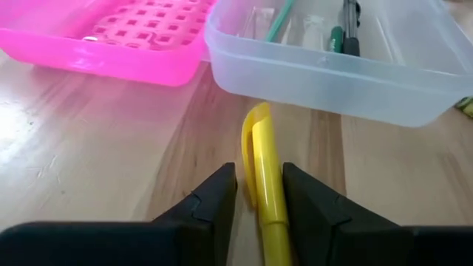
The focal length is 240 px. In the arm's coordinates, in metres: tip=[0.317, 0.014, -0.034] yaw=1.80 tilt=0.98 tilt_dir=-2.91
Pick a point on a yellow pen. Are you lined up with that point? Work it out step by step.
Yellow pen: pixel (263, 174)
Going straight down, the gripper lands at: (260, 176)
Error right in the image ≈ 0.000 m
Error up in the image ≈ -0.006 m
Image right, in the arm's axes = (cos(yaw), sin(yaw)) = (cos(1.80), sin(1.80)) = (-0.227, 0.974)
Image up, in the arm's axes = (-sin(yaw), cos(yaw)) = (-0.974, -0.227)
Move = error right × image right + error up × image up = 0.000 × (-0.227, 0.974) + (-0.006) × (-0.974, -0.227) = (0.006, 0.001) m
Goal = tip + move = (0.317, 0.014) + (0.006, 0.001) = (0.323, 0.015) m
Distance to move = √(0.006² + 0.001²) = 0.006 m
Lined up (within 0.02 m)? 0.006 < 0.02, so yes
